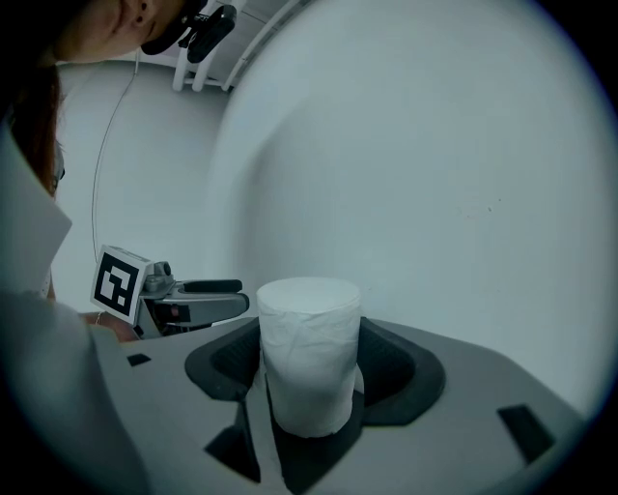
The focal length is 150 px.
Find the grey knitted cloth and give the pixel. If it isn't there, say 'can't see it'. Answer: can't see it
